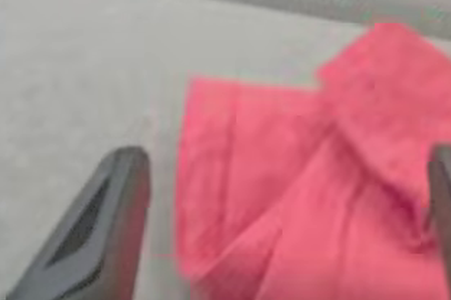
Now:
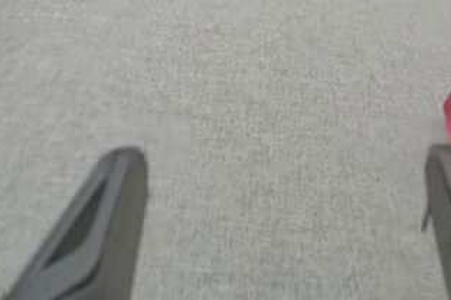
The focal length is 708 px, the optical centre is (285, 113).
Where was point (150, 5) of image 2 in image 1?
out of view
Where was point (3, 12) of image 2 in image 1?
out of view
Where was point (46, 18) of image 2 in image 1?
out of view
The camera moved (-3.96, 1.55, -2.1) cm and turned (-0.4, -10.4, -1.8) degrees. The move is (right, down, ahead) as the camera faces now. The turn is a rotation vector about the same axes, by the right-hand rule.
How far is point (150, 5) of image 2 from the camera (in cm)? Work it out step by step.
Same point in image 1: out of view, so can't triangulate
Estimated depth ~ 31.2 cm
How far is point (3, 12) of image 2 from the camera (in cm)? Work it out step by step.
Same point in image 1: out of view, so can't triangulate
Estimated depth ~ 28.2 cm
